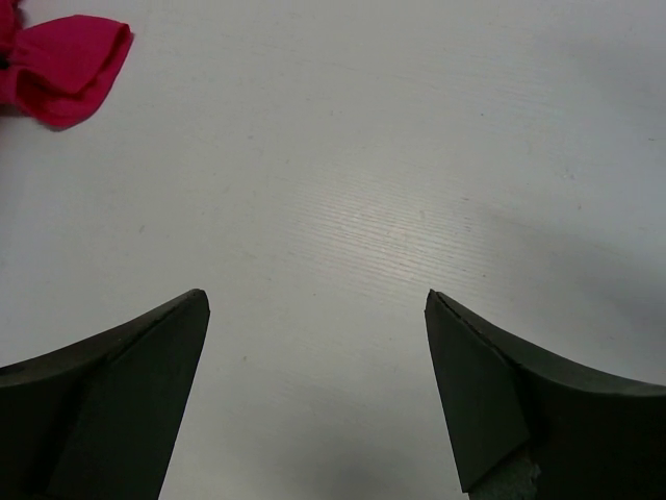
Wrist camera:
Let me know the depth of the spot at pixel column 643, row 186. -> 27.5 cm
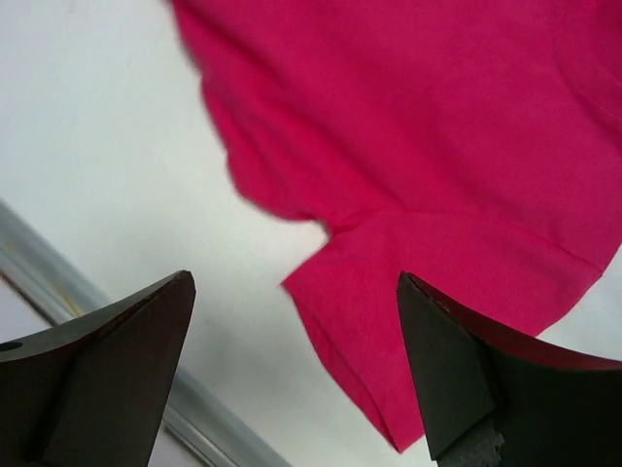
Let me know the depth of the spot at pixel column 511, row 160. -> 27.6 cm
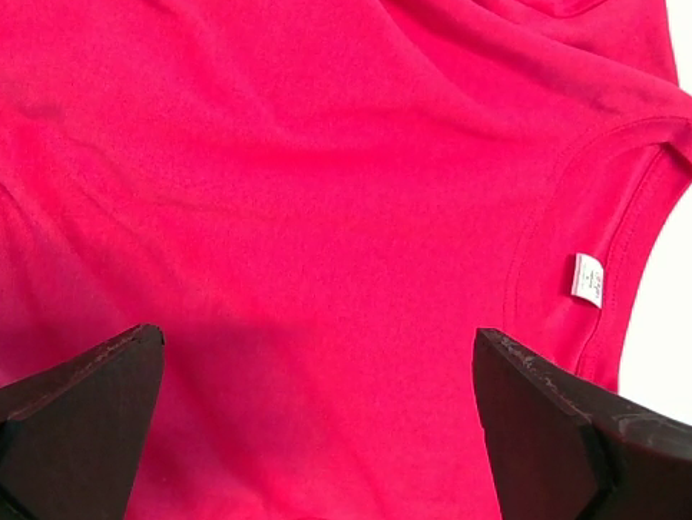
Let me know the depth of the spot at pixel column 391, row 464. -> 30.1 cm
